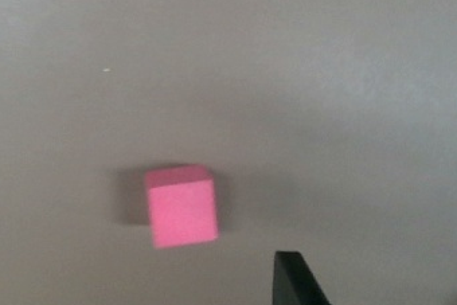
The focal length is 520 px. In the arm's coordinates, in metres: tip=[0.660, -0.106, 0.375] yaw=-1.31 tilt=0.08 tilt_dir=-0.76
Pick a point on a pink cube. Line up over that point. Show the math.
Pink cube: pixel (180, 192)
Spot straight below the gripper: (120, 127)
Error right in the picture ≈ 0.056 m
Error up in the picture ≈ -0.055 m
Picture right, in the arm's axes = (cos(yaw), sin(yaw)) = (cos(-1.31), sin(-1.31)) = (0.258, -0.966)
Picture up, in the arm's axes = (-sin(yaw), cos(yaw)) = (0.966, 0.258)
Move = error right * picture right + error up * picture up = 0.056 * (0.258, -0.966) + (-0.055) * (0.966, 0.258) = (-0.039, -0.068) m
New position = tip + move = (0.660, -0.106) + (-0.039, -0.068) = (0.621, -0.174) m
Length of the move = sqrt((-0.039)^2 + (-0.068)^2) = 0.078 m
Lined up already (within 0.02 m)? 0.078 >= 0.02, so no
